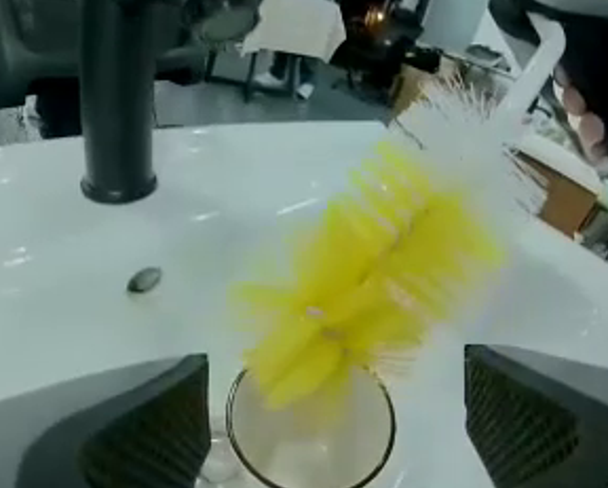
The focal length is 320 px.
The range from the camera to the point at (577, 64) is 9.9 centimetres.
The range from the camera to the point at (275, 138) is 30.0 centimetres.
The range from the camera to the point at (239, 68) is 223.8 centimetres.
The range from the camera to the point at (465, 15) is 290.7 centimetres.
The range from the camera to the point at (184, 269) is 17.9 centimetres.
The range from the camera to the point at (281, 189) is 24.9 centimetres.
